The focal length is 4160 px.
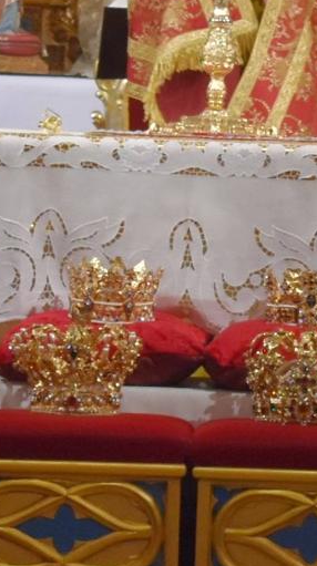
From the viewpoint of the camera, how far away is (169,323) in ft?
25.3

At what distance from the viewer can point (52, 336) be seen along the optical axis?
7302 mm

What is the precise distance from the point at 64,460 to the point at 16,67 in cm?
511

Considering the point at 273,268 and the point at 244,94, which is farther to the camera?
the point at 244,94

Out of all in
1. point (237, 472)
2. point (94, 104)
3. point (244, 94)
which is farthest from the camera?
point (94, 104)

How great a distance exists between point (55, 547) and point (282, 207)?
2.57 ft

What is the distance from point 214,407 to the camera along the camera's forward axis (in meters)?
7.94

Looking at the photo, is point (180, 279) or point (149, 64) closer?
point (180, 279)

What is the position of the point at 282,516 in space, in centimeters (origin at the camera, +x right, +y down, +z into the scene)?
(21, 40, 715)

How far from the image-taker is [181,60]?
926 centimetres

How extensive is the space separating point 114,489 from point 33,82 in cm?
476

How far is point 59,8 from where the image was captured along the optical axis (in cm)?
1250

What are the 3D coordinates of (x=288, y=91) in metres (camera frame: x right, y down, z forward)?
(0.29, -0.43, 9.34)

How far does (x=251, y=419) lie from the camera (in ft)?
24.1

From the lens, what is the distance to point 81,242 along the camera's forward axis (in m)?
7.53

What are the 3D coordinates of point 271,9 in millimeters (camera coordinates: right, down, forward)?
(258, -629, 9535)

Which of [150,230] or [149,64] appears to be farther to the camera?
[149,64]

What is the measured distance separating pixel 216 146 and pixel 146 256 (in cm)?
24

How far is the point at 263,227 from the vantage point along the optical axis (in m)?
7.50

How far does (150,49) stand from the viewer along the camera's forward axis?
380 inches

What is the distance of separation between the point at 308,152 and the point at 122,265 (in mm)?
426

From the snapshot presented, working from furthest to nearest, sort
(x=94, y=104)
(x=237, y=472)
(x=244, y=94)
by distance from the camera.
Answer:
(x=94, y=104) > (x=244, y=94) > (x=237, y=472)

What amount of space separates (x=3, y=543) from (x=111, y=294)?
1.57ft
